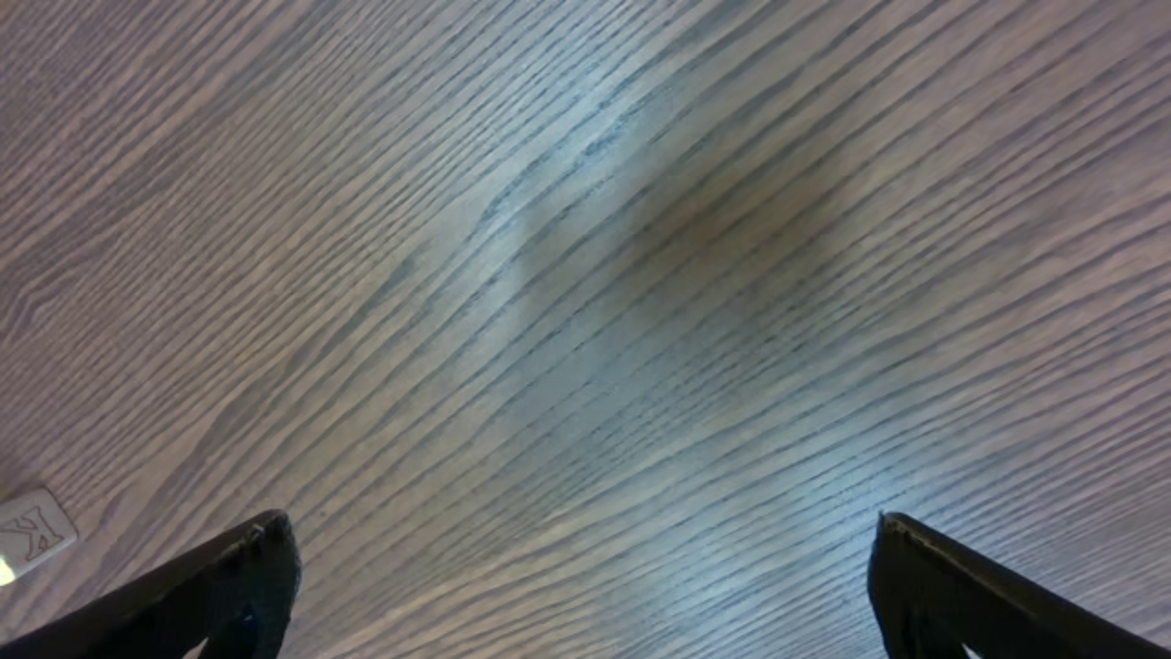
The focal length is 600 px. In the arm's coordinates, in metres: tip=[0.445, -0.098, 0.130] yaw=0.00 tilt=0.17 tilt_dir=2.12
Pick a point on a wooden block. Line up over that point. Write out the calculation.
Wooden block: pixel (39, 531)
Where the gripper would land: (615, 320)
Offset right in the image ~ -0.263 m
Offset up in the image ~ -0.106 m
Image right, in the arm's axes = (cos(yaw), sin(yaw)) = (cos(0.00), sin(0.00)) = (1.000, 0.000)
Image up, in the arm's axes = (-sin(yaw), cos(yaw)) = (0.000, 1.000)
Move = offset right * image right + offset up * image up = -0.263 * (1.000, 0.000) + (-0.106) * (0.000, 1.000) = (-0.263, -0.106) m
New position = tip + move = (0.445, -0.098) + (-0.263, -0.106) = (0.182, -0.204) m
Distance to move = sqrt((-0.263)**2 + (-0.106)**2) = 0.284 m
Lined up to begin with (within 0.02 m)? 0.284 >= 0.02, so no
